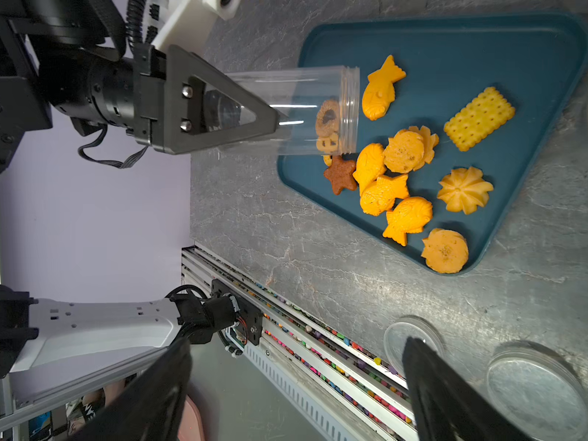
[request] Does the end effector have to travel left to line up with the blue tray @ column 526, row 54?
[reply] no
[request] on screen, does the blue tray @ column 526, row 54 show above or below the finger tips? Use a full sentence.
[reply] In the picture, the blue tray @ column 526, row 54 is above the finger tips.
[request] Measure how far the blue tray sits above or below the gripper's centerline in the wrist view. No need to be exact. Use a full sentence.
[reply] In the gripper's frame, the blue tray sits relative to its pointing line, up or down, at 4 inches up.
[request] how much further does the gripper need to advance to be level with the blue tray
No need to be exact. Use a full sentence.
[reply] The approach depth from the fingertips to the blue tray is about 7 inches.
